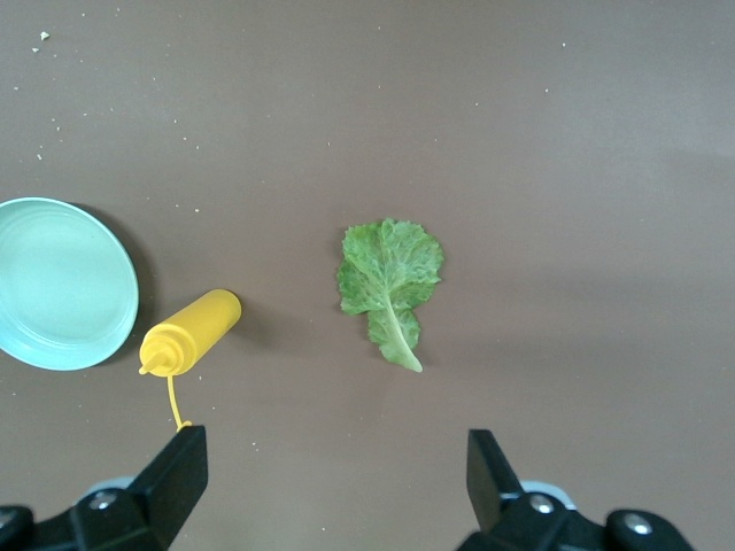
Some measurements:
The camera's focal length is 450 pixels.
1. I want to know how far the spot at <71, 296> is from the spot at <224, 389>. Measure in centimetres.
20.8 centimetres
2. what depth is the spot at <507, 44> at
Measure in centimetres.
45.0 centimetres
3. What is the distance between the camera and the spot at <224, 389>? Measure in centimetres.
54.3 centimetres
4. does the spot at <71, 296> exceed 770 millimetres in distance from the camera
no
